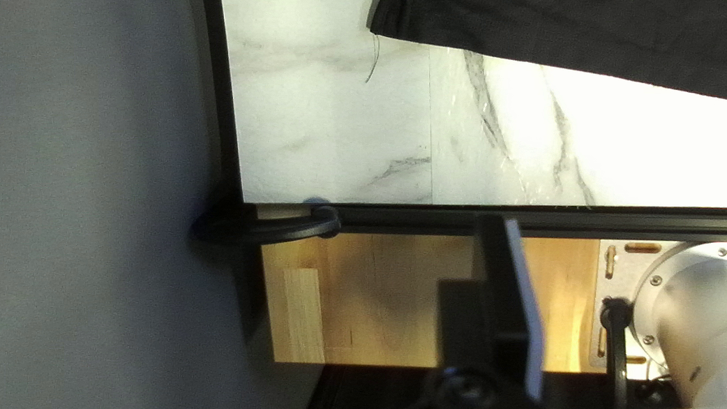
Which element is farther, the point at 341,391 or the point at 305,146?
the point at 341,391

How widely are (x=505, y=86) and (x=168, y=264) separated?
0.283 m

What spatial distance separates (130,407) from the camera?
1.704 feet

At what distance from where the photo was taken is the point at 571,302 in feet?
2.074

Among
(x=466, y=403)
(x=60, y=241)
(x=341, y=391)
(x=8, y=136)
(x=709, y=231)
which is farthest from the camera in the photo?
(x=341, y=391)

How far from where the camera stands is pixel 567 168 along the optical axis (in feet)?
1.934

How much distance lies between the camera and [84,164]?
0.463 meters

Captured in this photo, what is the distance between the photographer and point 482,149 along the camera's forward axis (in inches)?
23.44

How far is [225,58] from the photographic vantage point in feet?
1.977

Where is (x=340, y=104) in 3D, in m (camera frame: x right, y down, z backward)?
(-0.017, -0.077, -0.602)

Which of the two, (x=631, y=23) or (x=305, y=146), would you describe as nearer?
(x=631, y=23)

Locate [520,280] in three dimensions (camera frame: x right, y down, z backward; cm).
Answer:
(2.6, 1.2, -12.3)

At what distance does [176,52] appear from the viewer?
1.910 feet

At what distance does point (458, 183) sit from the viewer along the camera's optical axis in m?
0.609

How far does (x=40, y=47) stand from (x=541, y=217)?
37.1cm

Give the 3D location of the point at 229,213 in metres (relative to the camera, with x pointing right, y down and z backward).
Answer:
(-0.110, 0.008, -0.640)

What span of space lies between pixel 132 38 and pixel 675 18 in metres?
0.371

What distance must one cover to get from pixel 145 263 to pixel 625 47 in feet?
1.220

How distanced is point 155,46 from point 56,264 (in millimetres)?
181

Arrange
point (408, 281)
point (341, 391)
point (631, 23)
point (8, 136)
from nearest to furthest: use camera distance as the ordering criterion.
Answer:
point (8, 136) → point (631, 23) → point (408, 281) → point (341, 391)

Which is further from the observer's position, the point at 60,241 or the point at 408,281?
the point at 408,281

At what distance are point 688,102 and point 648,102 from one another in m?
0.029

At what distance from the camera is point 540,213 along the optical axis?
23.74 inches
